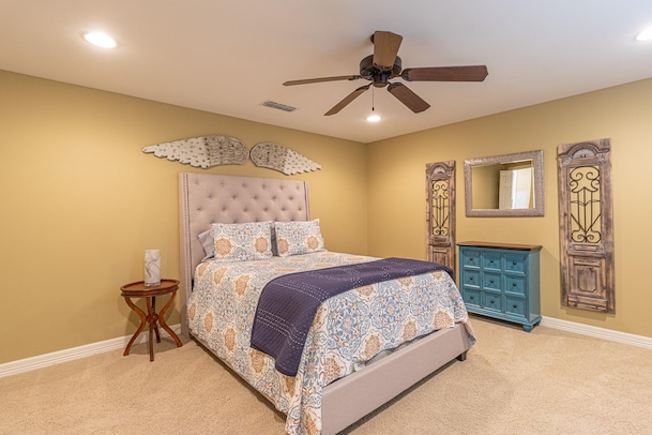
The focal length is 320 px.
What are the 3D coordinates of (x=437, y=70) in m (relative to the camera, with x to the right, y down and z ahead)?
(0.69, -0.91, 1.97)

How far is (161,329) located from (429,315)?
267 cm

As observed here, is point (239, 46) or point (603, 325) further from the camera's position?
point (603, 325)

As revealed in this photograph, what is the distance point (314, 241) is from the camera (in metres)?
3.78

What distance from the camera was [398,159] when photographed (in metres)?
4.89

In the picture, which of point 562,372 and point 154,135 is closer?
point 562,372

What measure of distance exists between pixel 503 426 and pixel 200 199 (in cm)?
320

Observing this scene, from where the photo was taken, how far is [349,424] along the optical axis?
70.9 inches

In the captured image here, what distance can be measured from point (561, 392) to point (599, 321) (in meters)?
1.45

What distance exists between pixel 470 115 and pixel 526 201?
1.21 metres

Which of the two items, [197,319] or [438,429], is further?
[197,319]

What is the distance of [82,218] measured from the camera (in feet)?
9.63

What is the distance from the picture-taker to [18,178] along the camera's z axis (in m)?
2.67

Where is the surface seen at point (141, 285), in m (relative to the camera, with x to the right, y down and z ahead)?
(-1.69, 0.63, 3.01)

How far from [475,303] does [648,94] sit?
8.34 feet

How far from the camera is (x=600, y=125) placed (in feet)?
10.1

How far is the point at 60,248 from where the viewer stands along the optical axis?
2840 mm

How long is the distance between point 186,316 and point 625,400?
3570 mm

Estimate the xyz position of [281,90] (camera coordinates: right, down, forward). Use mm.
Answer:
(-423, -1200, 3061)

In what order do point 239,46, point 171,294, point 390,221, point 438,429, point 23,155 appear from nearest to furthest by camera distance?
point 438,429 < point 239,46 < point 23,155 < point 171,294 < point 390,221

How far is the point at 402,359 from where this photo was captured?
213 centimetres

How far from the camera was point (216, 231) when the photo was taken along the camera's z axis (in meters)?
3.27

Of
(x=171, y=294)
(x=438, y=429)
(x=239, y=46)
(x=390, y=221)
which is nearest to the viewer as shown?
(x=438, y=429)
